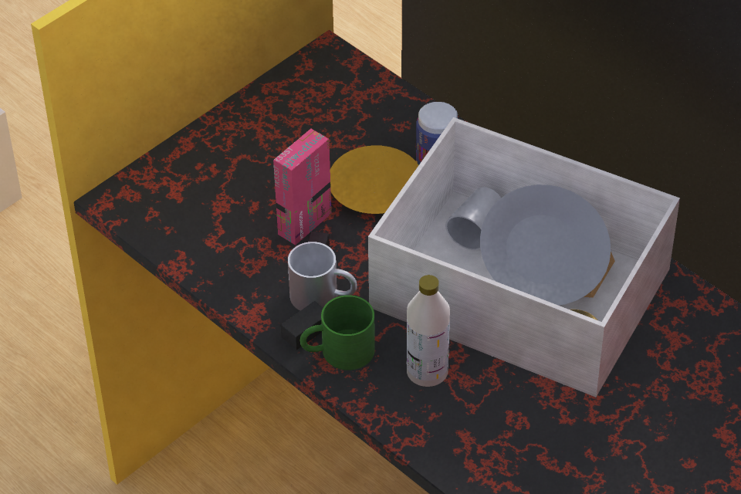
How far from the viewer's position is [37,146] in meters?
4.73

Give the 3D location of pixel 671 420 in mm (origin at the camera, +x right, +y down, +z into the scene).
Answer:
(465, 267, 3170)

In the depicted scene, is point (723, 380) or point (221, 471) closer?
point (723, 380)

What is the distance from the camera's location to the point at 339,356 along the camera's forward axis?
3.22 m

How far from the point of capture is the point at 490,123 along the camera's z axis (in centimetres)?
395.6

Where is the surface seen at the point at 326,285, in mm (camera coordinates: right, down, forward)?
(-70, 62, 3285)

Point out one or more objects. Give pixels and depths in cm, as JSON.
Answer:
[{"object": "box", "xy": [301, 324], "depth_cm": 326.4}, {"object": "mug", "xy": [315, 275], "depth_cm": 336.5}]

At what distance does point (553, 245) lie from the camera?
10.803 feet

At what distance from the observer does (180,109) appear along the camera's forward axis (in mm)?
3578

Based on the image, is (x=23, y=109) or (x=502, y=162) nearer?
(x=502, y=162)

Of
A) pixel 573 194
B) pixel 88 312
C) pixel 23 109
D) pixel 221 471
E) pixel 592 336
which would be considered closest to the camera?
pixel 592 336

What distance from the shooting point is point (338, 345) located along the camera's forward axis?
10.503ft

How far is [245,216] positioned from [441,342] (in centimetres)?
49.3

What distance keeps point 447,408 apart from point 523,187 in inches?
15.28

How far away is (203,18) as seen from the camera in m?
3.49

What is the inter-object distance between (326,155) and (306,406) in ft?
3.23

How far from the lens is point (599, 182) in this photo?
130.22 inches

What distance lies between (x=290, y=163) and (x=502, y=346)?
0.45m
